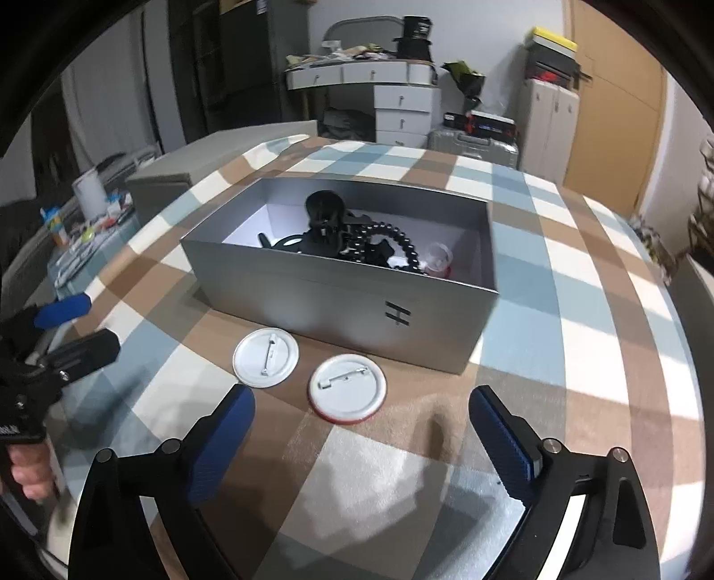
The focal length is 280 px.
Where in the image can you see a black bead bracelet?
[404,243]

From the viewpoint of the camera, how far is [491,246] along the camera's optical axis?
0.418 ft

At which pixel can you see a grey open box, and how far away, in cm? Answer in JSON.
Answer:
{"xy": [313, 308], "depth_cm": 14.6}

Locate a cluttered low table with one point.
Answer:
(89, 214)

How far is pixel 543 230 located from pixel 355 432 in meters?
0.294

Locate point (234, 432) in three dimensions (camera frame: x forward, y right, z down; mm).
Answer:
(86, -48, 45)

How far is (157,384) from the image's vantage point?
14.3 centimetres

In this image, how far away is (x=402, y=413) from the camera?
13.4cm

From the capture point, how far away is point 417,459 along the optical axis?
11.7 cm

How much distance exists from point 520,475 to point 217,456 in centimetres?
9.4

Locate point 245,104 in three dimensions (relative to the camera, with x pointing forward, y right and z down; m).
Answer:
(1.500, -0.896, -1.544)

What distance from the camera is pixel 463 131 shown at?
110.2 cm

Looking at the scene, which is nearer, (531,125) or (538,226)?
(538,226)

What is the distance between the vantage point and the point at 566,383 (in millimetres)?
137

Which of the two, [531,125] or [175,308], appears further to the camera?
[531,125]

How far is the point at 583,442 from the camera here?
109mm

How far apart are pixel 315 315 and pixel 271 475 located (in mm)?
88

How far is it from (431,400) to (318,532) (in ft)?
0.294

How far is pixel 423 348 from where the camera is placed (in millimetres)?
140

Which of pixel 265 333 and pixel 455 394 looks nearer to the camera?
pixel 455 394

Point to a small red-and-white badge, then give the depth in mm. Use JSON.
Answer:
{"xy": [440, 261], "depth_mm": 195}
